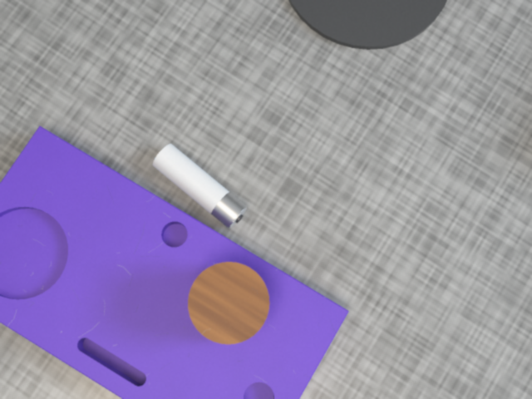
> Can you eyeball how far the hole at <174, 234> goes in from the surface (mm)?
8 mm
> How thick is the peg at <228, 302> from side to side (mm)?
34 mm
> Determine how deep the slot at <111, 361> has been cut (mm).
11 mm
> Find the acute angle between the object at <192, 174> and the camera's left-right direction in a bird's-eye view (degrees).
40°
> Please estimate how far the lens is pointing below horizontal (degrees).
80°
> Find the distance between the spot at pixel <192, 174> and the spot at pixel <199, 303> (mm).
75 mm
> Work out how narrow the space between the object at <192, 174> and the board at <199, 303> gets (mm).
5 mm
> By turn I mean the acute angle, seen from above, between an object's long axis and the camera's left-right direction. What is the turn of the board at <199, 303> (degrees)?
31°
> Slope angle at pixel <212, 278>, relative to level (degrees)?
0°
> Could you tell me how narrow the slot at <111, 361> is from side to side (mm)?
7 mm
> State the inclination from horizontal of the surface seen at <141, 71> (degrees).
0°
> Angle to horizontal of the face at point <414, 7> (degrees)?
0°
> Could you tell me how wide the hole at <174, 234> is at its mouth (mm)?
12 mm
